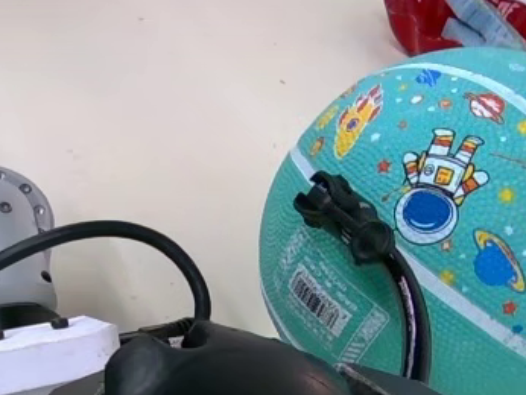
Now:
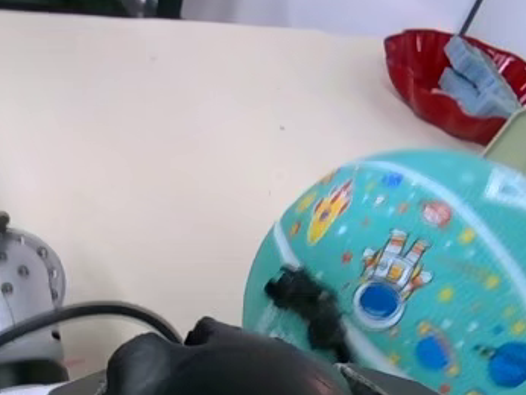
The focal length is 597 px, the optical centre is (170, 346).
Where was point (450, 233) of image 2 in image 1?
[505, 126]
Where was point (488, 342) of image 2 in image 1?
out of view
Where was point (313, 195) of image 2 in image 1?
[335, 109]
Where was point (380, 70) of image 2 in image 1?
[378, 24]
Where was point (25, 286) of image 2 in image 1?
[7, 223]
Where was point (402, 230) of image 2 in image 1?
[447, 128]
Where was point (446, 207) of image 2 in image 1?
[496, 99]
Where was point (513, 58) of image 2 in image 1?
[517, 5]
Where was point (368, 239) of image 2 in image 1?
[408, 143]
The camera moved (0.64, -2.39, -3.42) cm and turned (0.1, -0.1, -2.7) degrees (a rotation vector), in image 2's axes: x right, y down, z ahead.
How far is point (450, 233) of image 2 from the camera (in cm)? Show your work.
In image 1: (505, 126)
Lens distortion: small
With the camera's turn undone = (505, 126) rotated by (-0.1, 0.1, 2.7) degrees = (516, 143)
Shift in y = 143 − 233 = -90 px
Pixels from centre = 143 − 346 = -203 px
Depth = (focal length × move down − pixels from centre × move ahead) ÷ shift = (597 × (-2.39) − (-203) × (-3.42)) ÷ (-90) = (-1426.83 − 694.26) ÷ (-90) = -2121.09 ÷ (-90) = 23.6 cm
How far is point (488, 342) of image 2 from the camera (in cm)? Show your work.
In image 1: out of view, so can't triangulate
Estimated depth ≈ 22.8 cm
